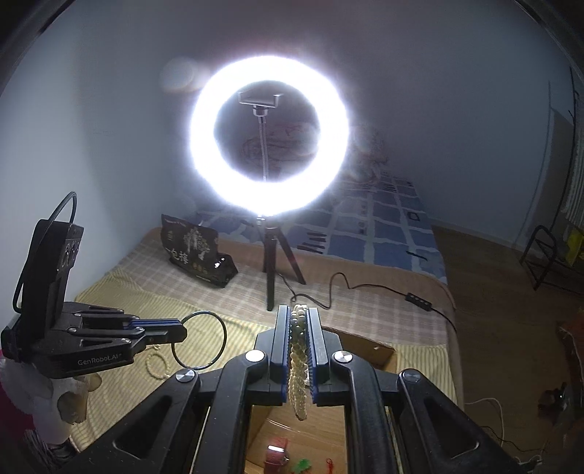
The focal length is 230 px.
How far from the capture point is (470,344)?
68.8 cm

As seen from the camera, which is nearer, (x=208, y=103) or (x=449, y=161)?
(x=208, y=103)

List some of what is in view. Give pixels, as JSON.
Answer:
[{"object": "full dark ring", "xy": [199, 340]}, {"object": "pearl necklace", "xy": [298, 365]}]

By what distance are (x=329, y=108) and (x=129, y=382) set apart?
1.907 feet

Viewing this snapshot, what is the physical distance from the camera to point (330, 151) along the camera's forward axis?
0.981 ft

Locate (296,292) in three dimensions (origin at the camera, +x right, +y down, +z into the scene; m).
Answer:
(0.007, 0.091, 0.513)

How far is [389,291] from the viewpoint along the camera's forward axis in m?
0.51

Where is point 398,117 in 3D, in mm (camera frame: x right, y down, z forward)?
(690, -900, 1164)

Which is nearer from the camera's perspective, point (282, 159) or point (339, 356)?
point (339, 356)

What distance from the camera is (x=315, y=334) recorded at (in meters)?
0.09

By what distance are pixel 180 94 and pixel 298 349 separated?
0.96 meters

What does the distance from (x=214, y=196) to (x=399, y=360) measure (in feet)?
3.39

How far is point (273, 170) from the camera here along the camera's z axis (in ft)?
1.16

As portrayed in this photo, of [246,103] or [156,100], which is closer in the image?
[246,103]

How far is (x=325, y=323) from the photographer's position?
0.44m

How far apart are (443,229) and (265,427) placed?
1730 millimetres

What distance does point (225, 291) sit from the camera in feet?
1.68

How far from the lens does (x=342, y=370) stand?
7.0cm
